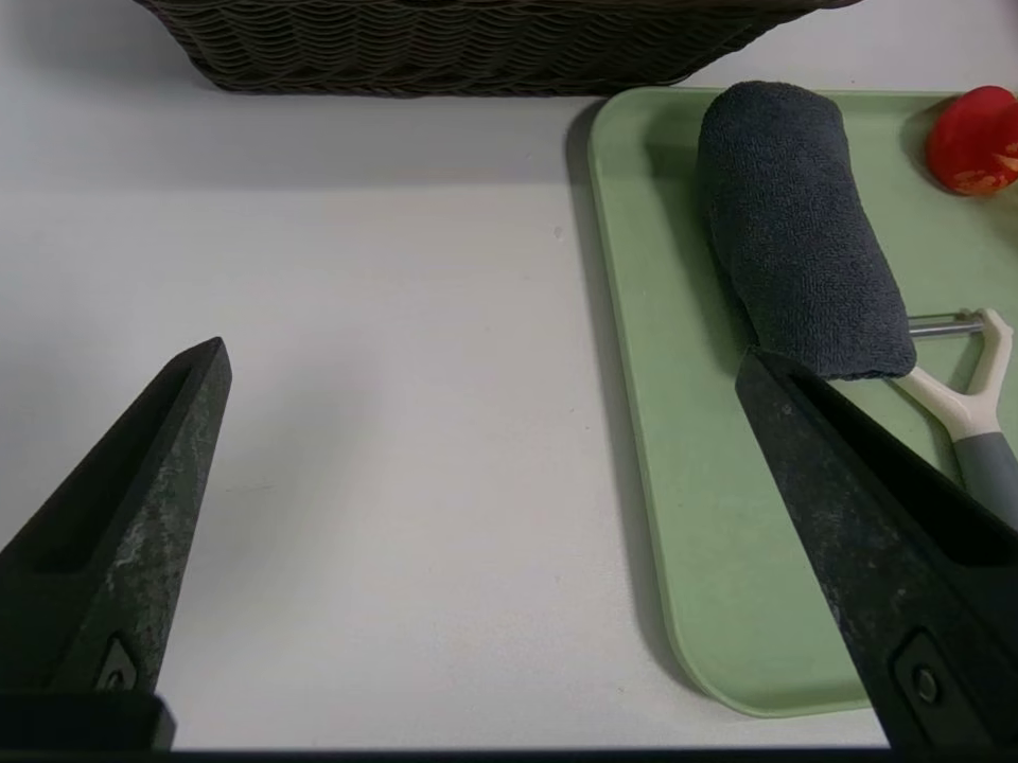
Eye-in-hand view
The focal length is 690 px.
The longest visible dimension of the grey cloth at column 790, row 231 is 12.9 centimeters.
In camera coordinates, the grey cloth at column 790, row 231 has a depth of 26.4 centimeters.
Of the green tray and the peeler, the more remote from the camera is the green tray.
